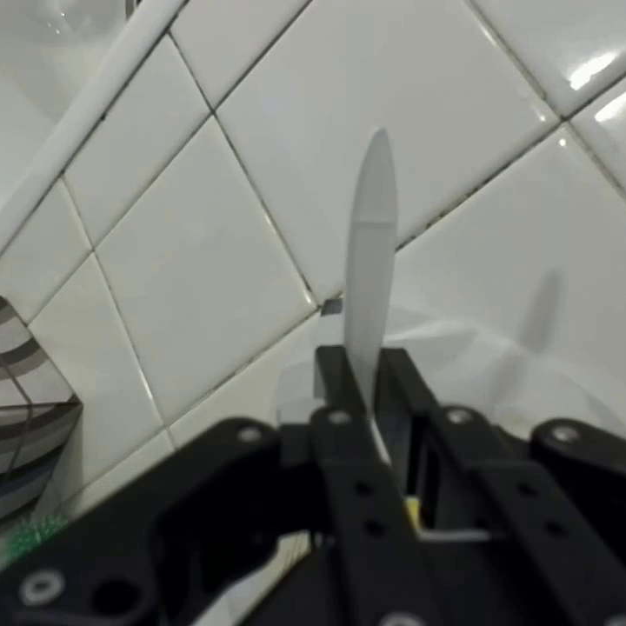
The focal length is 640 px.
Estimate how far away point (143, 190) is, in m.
0.341
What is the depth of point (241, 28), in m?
0.298
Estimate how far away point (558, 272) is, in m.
0.211
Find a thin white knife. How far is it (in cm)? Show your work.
Pixel: (370, 255)
Opposite edges: (346, 268), (392, 272)
Apparent span = √((392 − 346)² + (272 − 268)²) = 46 px
True span ≈ 1.2 cm
Distance = focal length × true span / apparent span = 640 × 1.2 / 46 = 16.7 cm
